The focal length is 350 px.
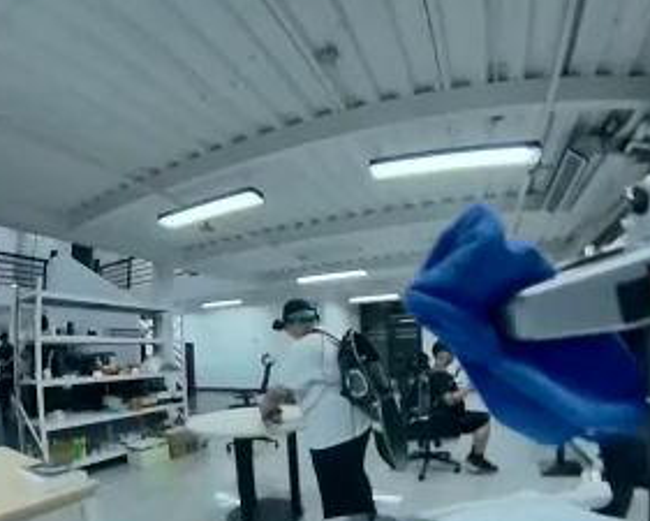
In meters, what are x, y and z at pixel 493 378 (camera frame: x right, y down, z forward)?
(0.086, 0.057, 0.156)

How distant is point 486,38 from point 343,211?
2665mm

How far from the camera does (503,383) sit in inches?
6.00

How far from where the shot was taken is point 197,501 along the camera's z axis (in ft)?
7.552

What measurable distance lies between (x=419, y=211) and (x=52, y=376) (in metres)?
4.326

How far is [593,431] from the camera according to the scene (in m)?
0.125

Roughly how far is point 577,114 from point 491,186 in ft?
4.388

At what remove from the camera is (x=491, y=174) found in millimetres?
3289

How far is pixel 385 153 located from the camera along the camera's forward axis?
3.006 metres

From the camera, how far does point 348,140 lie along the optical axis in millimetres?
2553

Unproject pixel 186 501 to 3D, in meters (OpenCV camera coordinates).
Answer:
(-1.193, 1.898, 2.293)

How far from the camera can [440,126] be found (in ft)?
8.476

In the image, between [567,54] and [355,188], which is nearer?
[567,54]

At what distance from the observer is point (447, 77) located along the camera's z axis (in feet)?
6.918

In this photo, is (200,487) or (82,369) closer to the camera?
(200,487)

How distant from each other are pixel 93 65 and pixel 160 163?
1216mm

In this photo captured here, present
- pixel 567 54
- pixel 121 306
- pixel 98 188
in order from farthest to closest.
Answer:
pixel 121 306
pixel 98 188
pixel 567 54

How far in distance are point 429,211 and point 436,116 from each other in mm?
1865

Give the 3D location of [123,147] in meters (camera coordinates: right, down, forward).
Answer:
(-1.617, -0.971, 2.682)

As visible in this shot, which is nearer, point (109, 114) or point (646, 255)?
point (646, 255)

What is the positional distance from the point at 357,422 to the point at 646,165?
114.52 inches

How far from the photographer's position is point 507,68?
1971 mm

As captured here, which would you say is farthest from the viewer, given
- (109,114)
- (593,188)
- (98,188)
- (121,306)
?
(121,306)
